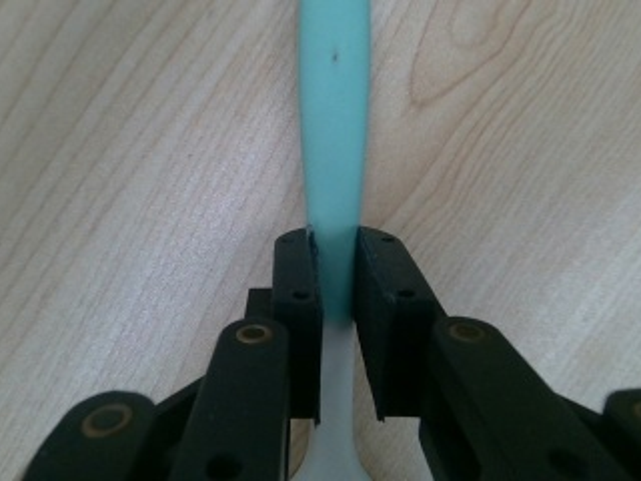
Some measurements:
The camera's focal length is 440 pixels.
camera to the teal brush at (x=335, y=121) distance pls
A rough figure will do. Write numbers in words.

Nine centimetres.

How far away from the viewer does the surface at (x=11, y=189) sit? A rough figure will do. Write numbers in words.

Eleven centimetres.

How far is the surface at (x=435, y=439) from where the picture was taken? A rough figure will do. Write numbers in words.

Seven centimetres.

